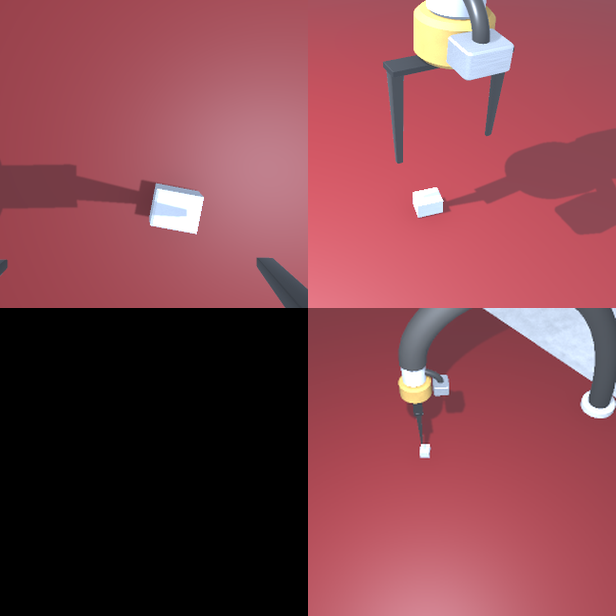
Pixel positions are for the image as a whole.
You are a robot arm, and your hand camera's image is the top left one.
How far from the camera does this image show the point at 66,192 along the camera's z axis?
199mm

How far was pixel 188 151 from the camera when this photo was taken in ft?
0.65

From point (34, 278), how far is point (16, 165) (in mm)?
76

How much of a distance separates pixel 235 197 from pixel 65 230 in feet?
0.38

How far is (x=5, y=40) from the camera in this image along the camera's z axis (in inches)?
7.48

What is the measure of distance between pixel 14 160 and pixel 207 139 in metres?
0.13

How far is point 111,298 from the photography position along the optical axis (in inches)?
8.06

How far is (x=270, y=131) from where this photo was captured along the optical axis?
19.9 cm

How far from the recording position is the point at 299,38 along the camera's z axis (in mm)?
195

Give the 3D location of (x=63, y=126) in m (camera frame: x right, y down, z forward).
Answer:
(-0.059, -0.018, 0.195)

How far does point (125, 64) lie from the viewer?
193mm

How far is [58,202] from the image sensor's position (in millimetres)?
199

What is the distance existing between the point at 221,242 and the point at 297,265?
0.05m

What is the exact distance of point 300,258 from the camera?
0.21m

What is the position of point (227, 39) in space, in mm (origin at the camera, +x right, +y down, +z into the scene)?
(48, -75, 194)

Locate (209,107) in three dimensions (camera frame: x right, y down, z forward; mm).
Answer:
(37, -31, 197)
